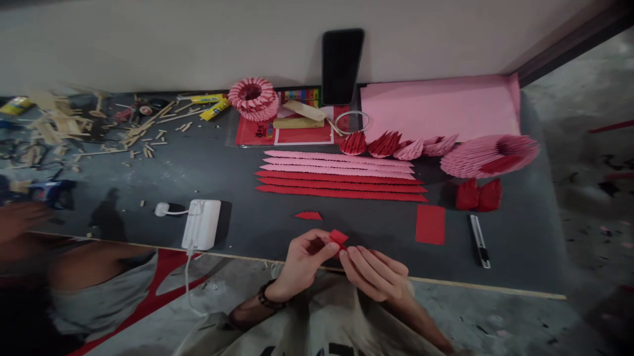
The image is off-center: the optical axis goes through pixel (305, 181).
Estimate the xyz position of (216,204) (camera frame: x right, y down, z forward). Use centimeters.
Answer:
(-22.1, 7.5, 38.8)

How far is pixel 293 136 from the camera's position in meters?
0.409

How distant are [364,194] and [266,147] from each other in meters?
0.290

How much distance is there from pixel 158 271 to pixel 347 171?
3.513ft

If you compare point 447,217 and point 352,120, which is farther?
point 352,120

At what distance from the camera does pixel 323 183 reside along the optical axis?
1.217 feet

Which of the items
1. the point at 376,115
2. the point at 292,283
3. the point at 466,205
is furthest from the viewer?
the point at 376,115

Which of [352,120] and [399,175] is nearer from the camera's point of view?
[399,175]

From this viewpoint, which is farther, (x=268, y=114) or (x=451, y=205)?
(x=268, y=114)

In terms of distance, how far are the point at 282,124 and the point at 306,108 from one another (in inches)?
3.22

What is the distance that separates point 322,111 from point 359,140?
172 millimetres

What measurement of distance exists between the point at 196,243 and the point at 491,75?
2.843 ft

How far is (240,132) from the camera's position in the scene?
1.419ft

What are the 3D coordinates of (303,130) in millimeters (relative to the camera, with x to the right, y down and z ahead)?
(-5, -177, 409)

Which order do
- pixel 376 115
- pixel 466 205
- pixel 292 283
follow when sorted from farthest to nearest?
pixel 376 115 > pixel 466 205 > pixel 292 283

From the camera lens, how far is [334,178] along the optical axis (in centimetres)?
36.9

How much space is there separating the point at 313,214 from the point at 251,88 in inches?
17.50

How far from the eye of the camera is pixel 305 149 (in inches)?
15.57

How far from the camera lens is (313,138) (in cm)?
39.9

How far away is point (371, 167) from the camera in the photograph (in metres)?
0.363

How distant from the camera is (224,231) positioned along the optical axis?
0.390m

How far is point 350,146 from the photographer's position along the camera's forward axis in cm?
31.7

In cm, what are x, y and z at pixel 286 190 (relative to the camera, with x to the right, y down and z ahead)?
(-4.4, 2.8, 37.9)
